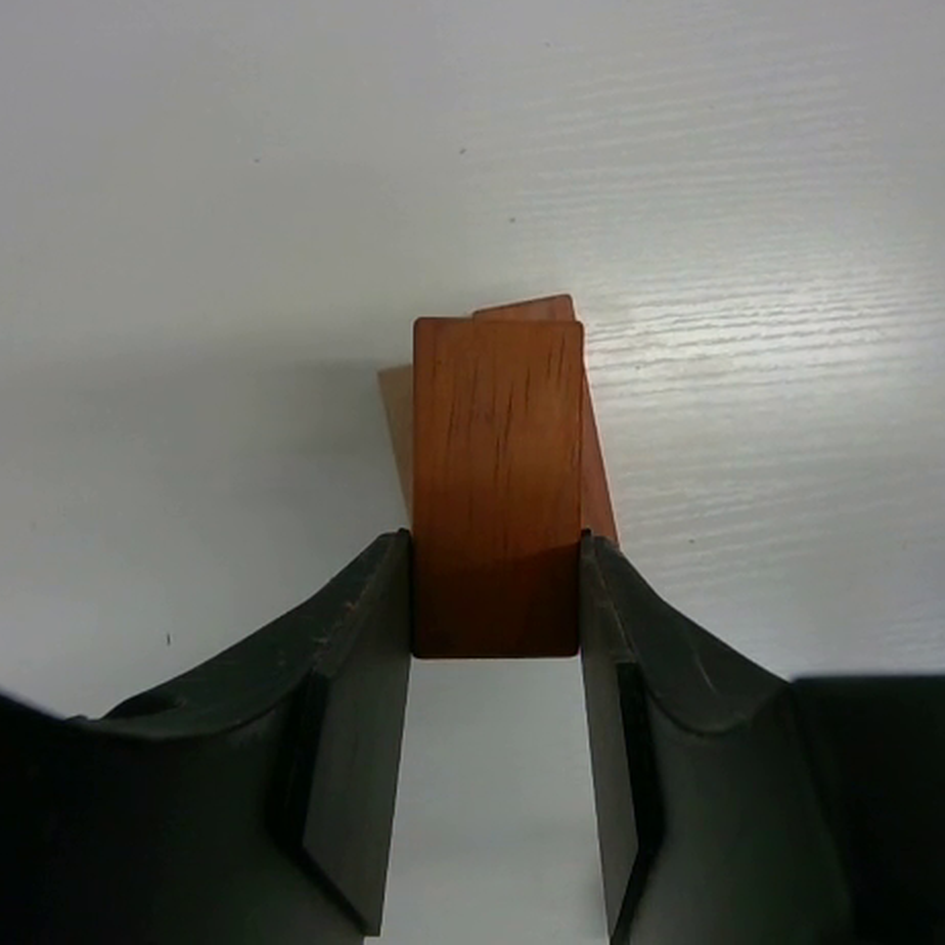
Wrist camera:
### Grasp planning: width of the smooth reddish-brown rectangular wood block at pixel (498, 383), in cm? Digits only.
2.9

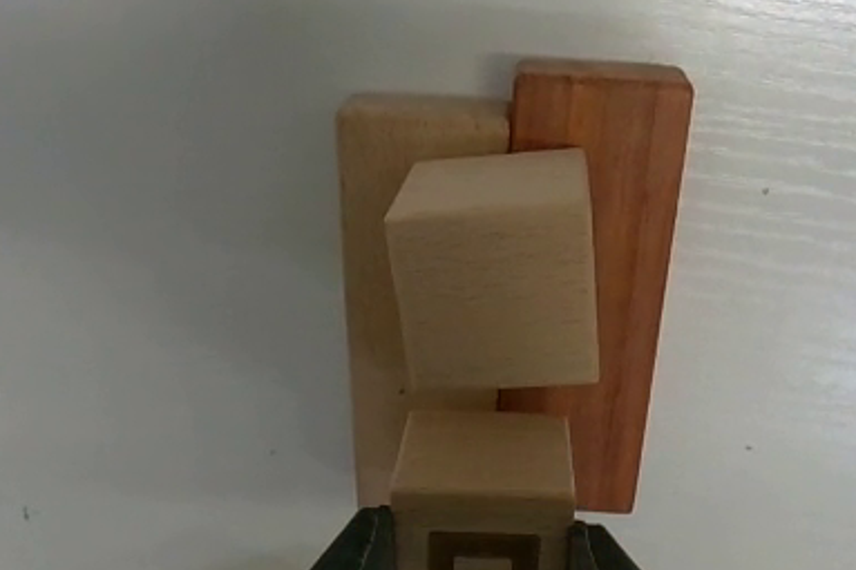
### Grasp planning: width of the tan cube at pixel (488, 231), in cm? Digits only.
2.9

